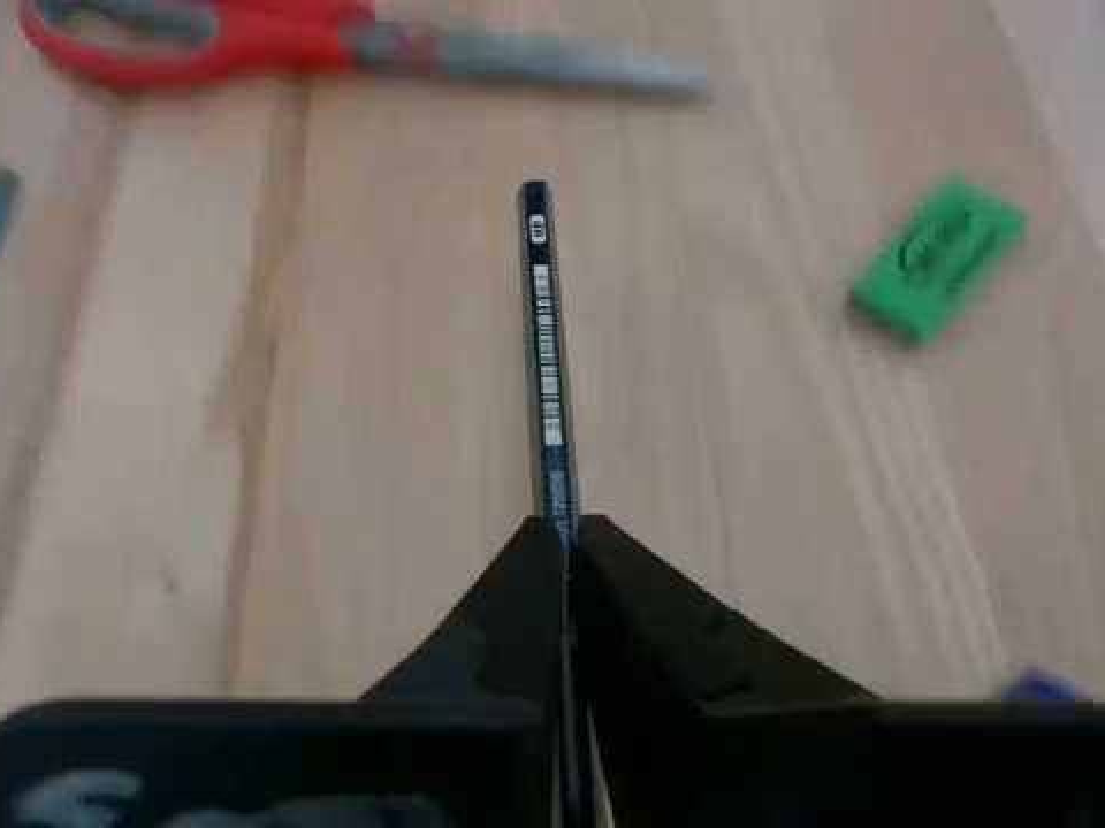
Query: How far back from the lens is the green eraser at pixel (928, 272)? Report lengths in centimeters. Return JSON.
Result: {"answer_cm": 15.9}
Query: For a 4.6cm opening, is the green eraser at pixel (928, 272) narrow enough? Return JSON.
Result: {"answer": true}
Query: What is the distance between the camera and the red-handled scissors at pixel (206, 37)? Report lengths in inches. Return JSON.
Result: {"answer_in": 8.0}
